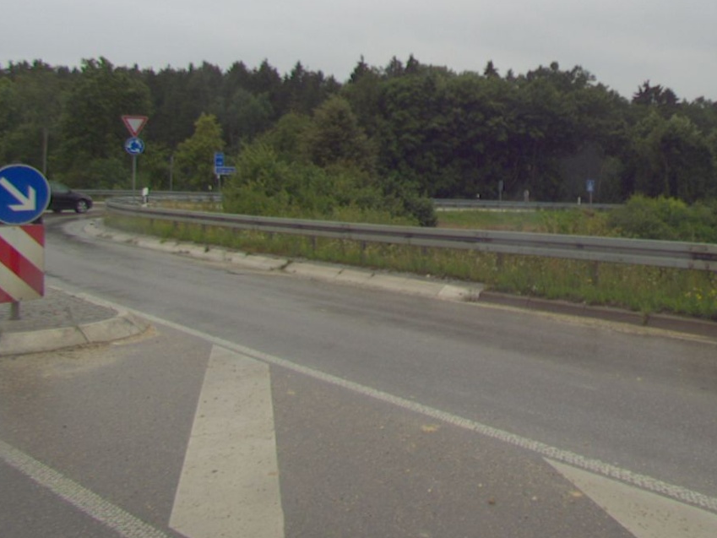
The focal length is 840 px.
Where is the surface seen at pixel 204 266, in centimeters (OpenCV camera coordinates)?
(-313, -8, 1860)

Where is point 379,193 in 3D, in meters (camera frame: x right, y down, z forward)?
(0.98, -3.28, 38.22)

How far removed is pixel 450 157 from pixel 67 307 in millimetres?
69714

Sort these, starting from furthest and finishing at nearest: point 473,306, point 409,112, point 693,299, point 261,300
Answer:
1. point 409,112
2. point 261,300
3. point 473,306
4. point 693,299

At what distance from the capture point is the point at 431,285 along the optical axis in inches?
526

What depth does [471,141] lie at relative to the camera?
255 feet

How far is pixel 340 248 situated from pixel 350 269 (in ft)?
4.63

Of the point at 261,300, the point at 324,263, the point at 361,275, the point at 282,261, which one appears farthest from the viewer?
the point at 282,261

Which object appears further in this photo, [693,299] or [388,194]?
[388,194]

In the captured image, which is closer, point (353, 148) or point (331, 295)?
point (331, 295)

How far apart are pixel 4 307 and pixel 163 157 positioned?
7013 cm

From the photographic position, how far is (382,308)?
1139cm

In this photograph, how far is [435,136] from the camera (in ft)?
257

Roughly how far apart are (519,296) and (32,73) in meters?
81.7

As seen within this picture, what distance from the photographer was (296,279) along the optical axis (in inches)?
648

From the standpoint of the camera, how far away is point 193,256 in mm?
21032

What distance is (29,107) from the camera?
82368mm

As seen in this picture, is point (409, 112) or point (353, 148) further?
point (409, 112)

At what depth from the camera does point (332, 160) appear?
1734 inches

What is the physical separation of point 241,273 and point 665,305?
9.25 m

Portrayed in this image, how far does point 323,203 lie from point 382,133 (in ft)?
147

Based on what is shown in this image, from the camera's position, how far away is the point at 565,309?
1037 centimetres

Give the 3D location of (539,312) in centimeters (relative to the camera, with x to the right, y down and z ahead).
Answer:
(231, 55, 1071)
